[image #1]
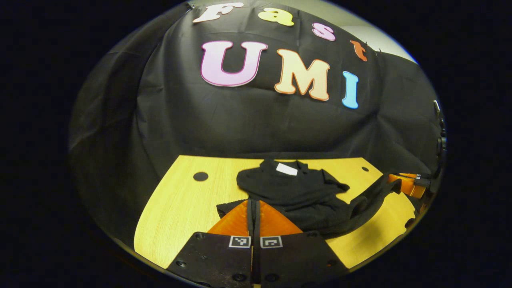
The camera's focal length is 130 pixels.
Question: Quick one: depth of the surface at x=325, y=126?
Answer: 65.9 cm

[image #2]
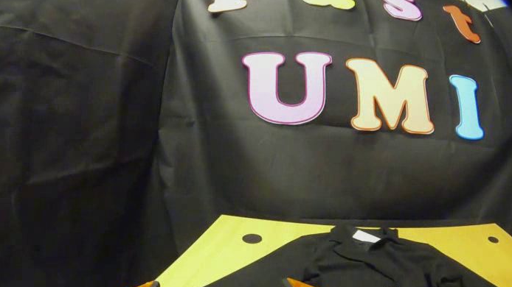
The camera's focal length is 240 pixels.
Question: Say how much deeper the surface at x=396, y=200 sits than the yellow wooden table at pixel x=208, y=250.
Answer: 25.3 cm

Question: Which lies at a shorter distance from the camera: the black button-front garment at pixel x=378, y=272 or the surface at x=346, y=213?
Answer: The black button-front garment at pixel x=378, y=272

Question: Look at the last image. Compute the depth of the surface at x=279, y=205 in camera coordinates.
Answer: 78.3 cm

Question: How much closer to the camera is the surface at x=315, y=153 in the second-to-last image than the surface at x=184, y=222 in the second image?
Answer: 17.4 cm

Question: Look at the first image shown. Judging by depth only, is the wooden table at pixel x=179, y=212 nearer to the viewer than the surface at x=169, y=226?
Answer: No

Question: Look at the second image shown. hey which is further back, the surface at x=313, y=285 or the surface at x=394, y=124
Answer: The surface at x=394, y=124

